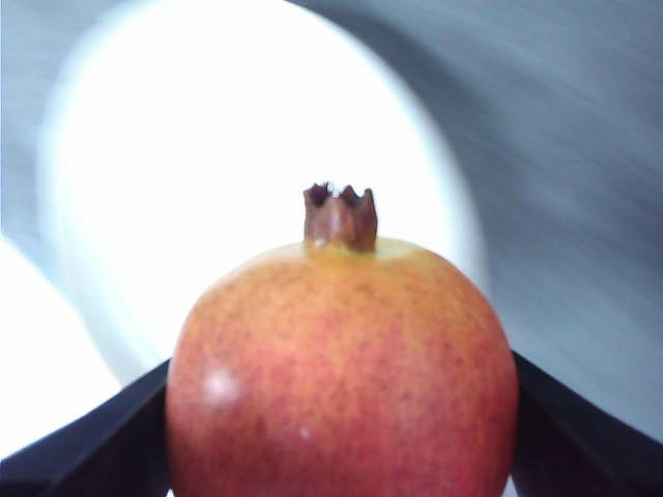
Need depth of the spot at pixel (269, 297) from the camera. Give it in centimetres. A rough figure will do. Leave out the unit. 8
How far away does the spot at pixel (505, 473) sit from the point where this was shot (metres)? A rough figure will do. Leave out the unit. 0.08
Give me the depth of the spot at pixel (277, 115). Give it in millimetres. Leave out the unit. 195
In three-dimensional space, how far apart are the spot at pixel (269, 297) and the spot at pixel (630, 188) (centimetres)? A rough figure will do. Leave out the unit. 14
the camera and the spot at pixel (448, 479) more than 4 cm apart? yes
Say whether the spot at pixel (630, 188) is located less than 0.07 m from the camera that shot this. no
